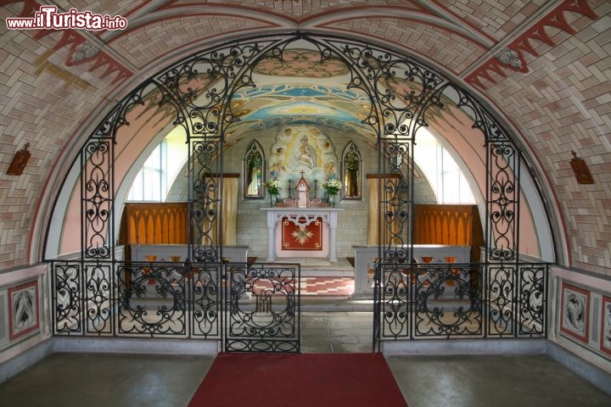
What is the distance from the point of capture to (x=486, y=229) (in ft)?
19.1

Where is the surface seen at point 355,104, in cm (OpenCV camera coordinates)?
(100, -200, 958)

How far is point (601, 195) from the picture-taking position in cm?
463

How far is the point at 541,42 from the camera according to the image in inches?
154

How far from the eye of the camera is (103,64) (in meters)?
4.79

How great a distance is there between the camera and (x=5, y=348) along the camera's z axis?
493 centimetres

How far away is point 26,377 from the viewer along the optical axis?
16.3 feet

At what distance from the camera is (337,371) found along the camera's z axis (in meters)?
5.14

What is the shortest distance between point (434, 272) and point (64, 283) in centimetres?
453

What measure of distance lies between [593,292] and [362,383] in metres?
2.61

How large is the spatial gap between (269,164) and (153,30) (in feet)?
30.0

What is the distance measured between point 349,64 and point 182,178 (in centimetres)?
755

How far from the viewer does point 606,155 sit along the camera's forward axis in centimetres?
430

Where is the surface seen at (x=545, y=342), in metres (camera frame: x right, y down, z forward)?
(2.90, 1.69, 5.74)

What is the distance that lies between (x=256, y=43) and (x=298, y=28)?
0.57 metres

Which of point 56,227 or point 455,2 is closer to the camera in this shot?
point 455,2

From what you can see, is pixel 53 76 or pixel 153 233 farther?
pixel 153 233

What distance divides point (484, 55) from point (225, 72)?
2.86 meters

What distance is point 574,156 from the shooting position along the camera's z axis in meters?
4.72

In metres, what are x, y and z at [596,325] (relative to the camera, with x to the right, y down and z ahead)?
(3.02, 1.27, 4.93)

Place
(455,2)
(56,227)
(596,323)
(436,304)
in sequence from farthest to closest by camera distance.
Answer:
(436,304), (56,227), (596,323), (455,2)

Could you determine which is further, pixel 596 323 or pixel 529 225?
pixel 529 225

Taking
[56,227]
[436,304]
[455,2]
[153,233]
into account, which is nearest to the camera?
[455,2]
